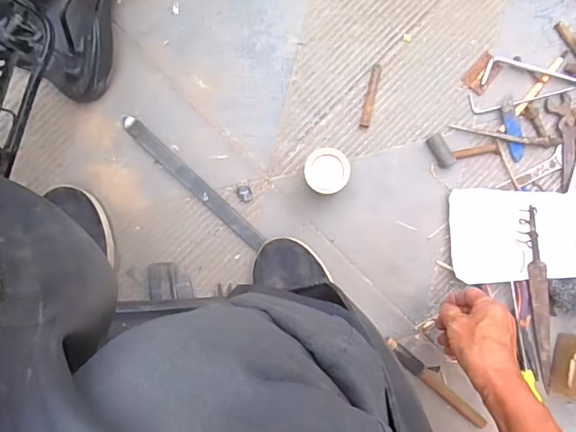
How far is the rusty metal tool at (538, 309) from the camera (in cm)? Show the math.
Edges: (532, 205), (546, 391)
Physical size parallel to the image plane: about 25.2 cm
Size in pixels = sqrt((546 - 532)^2 + (391 - 205)^2) = 187 px
Focal length: about 450 px
Depth = focal length * physical size / size in pixels = 450 * 25.2 / 187 = 60.6 cm
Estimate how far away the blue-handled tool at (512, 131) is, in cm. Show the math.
Edges: (506, 98), (520, 160)
Physical size parallel to the image plane: about 8.6 cm
Size in pixels = sqrt((520 - 506)^2 + (160 - 98)^2) = 64 px
Depth = focal length * physical size / size in pixels = 450 * 8.6 / 64 = 60.5 cm
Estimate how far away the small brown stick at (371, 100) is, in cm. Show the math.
Edges: (377, 63), (363, 129)
Physical size parallel to the image plane: about 8.9 cm
Size in pixels = sqrt((377 - 363)^2 + (129 - 63)^2) = 67 px
Depth = focal length * physical size / size in pixels = 450 * 8.9 / 67 = 59.8 cm
